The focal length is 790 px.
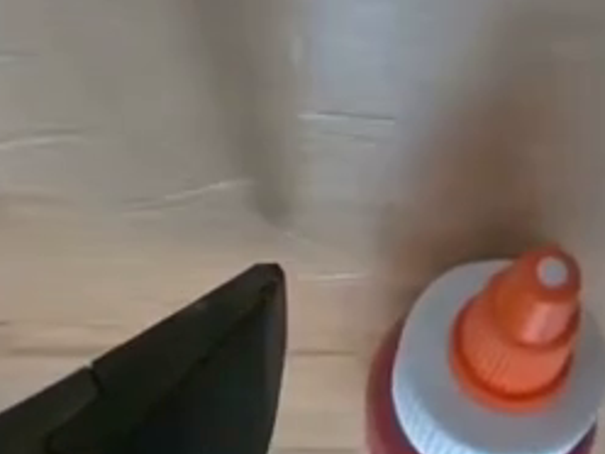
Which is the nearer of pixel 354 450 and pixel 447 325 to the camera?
pixel 447 325

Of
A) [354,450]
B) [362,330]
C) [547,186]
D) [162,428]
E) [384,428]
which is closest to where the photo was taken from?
[162,428]

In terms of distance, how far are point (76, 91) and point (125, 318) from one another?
6.5 centimetres

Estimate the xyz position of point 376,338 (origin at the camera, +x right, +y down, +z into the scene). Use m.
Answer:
(0.014, 0.019, 0.141)

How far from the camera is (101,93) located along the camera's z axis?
8.1 centimetres

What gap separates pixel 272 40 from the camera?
7.1 cm

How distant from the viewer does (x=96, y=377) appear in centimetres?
7.4

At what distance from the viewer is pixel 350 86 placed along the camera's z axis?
0.249 feet

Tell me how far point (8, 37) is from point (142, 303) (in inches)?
2.55

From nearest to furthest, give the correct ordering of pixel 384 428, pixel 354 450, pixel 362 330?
1. pixel 384 428
2. pixel 362 330
3. pixel 354 450

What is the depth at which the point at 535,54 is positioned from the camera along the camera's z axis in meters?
0.07

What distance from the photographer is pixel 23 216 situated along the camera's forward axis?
0.349 feet

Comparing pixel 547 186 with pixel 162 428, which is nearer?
pixel 162 428

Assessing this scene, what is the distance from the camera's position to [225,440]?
8.4 cm

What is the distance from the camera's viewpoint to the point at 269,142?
8.6cm

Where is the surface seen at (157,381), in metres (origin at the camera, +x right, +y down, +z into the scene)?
(-0.012, 0.013, 0.072)

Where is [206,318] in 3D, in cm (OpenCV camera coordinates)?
(-0.9, 0.9, 8.5)

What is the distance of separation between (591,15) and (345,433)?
0.16m

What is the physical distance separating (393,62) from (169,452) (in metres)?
0.04

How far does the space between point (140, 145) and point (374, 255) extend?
0.04 meters

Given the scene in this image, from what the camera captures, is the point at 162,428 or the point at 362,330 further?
the point at 362,330

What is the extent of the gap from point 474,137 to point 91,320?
83 millimetres

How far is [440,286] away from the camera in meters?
0.10
